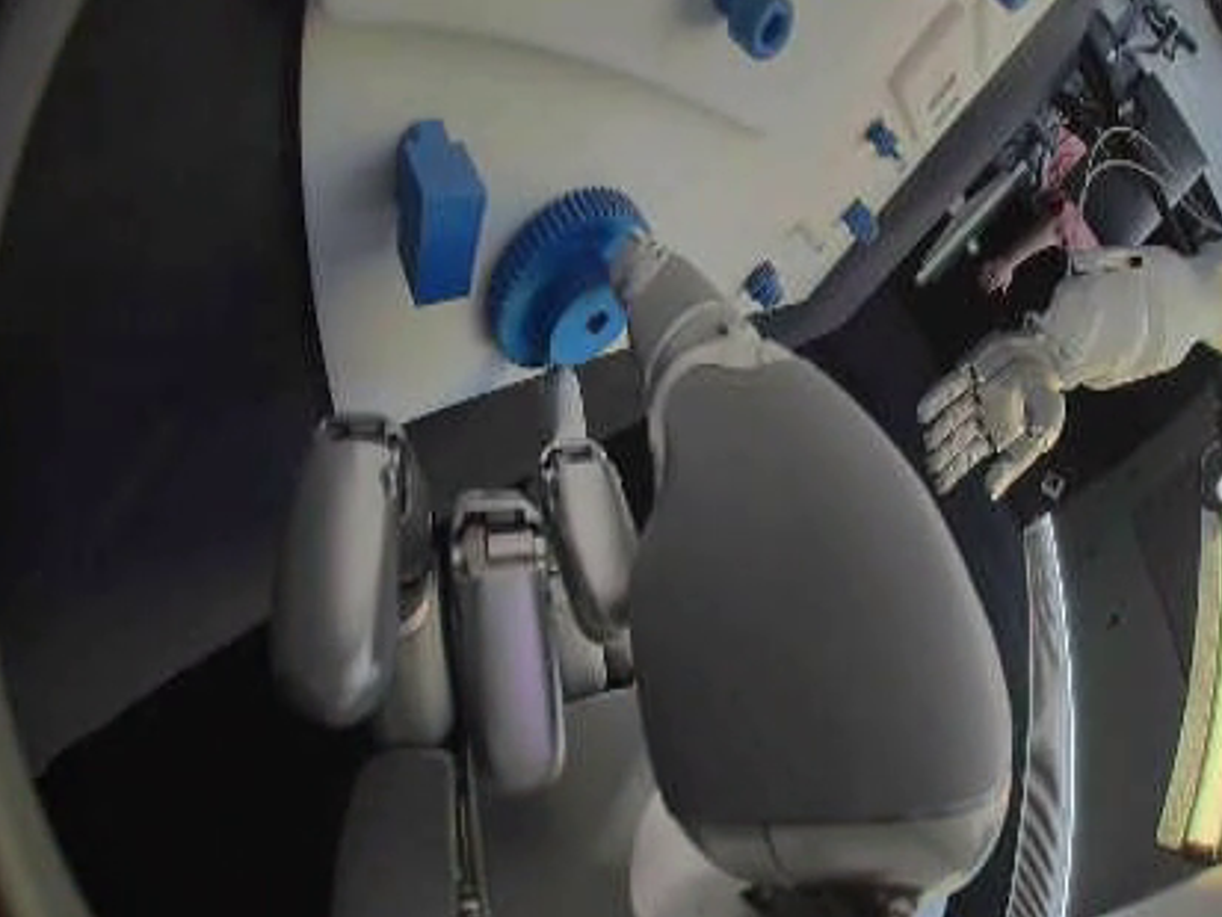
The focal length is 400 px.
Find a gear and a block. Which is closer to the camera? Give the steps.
Gear: at (560, 273), depth ~ 11.7 cm
Block: at (442, 211), depth ~ 5.9 cm
Comparison: 5.9 < 11.7
Answer: block
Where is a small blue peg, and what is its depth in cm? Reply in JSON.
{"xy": [755, 16], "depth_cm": 6.6}
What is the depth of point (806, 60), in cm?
11.0
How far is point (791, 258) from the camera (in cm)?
27.1
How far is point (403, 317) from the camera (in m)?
0.100
